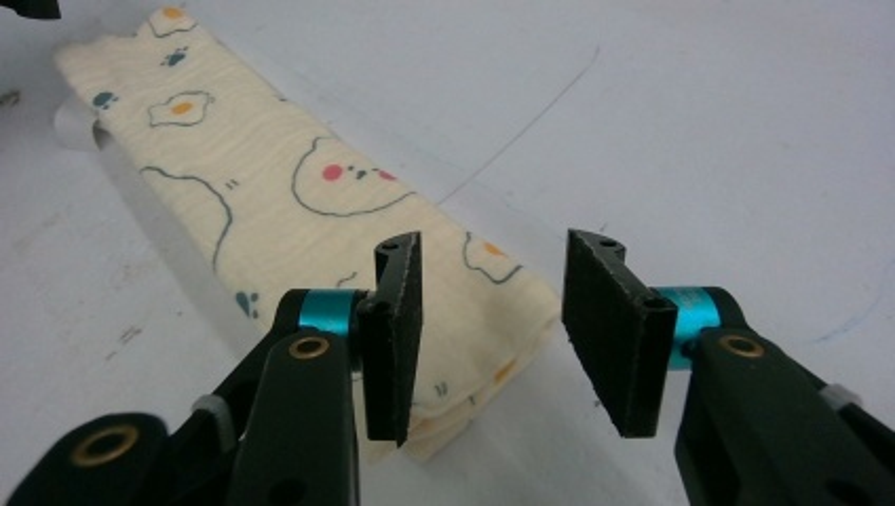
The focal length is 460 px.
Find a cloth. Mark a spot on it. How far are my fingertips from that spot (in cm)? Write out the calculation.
Where the fingertips would meet: at (483, 279), depth ≈ 11.2 cm
Cloth: at (288, 205), depth ≈ 17.2 cm
Forward = object depth − fingertip depth = 17.2 − 11.2 = 6.0 cm
Right of the fingertips ≈ -6.8 cm
Down from the fingertips ≈ -2.4 cm
Straight-line distance = √(forward² + right² + down²) = √(6.0² + (-6.8)² + (-2.4)²) = 9.4 cm
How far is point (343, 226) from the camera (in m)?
0.162
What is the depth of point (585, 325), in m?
0.091
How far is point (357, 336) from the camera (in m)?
0.076
